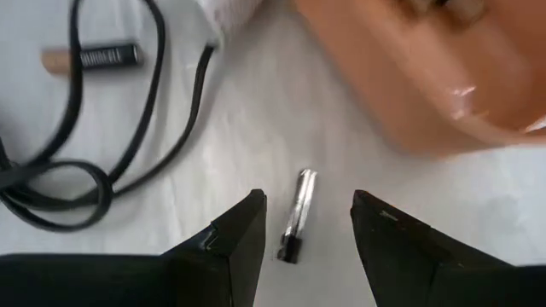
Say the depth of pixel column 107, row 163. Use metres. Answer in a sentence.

Pixel column 107, row 163 lies at roughly 0.136 m from the camera.

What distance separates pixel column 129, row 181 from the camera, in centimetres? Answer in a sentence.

Pixel column 129, row 181 lies at roughly 13.8 cm from the camera.

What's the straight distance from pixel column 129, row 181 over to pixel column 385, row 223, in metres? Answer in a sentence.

The distance of pixel column 129, row 181 from pixel column 385, row 223 is about 0.121 m.

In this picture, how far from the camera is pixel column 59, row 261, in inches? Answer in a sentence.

Looking through the camera, pixel column 59, row 261 is about 1.4 in away.

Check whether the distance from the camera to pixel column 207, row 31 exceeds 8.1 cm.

Yes.

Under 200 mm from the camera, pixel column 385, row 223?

Yes.

